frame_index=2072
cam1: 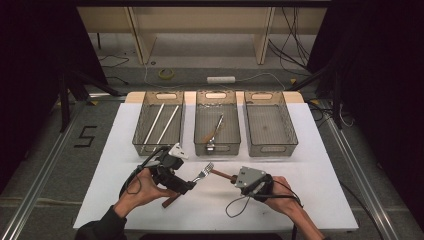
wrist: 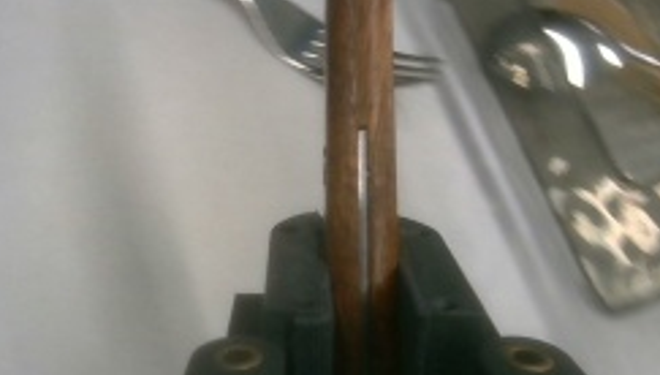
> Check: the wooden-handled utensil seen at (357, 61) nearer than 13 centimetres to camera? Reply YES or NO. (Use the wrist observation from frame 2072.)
YES.
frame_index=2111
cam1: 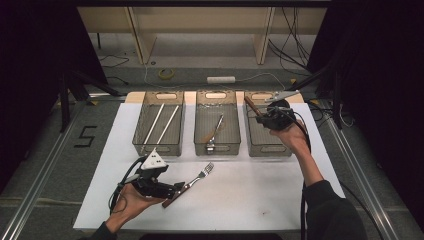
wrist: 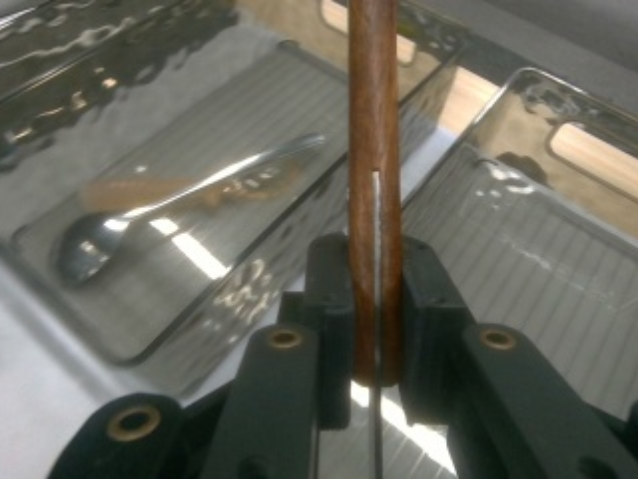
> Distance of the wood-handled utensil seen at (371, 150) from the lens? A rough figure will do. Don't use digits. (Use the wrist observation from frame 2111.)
Nine centimetres.
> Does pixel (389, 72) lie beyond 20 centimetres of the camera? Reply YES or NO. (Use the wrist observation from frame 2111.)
NO.
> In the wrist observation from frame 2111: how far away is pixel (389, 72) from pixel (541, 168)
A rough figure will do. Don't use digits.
Twenty-three centimetres.
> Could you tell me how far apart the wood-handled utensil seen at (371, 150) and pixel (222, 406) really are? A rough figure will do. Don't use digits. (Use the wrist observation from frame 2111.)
Six centimetres.
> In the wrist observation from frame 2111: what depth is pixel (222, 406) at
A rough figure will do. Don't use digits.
Seven centimetres.
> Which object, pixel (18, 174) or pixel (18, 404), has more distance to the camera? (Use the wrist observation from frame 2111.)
Pixel (18, 174).
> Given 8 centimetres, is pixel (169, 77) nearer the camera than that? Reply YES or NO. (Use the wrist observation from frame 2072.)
NO.
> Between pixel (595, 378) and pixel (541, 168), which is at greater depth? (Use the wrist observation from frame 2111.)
Pixel (541, 168).
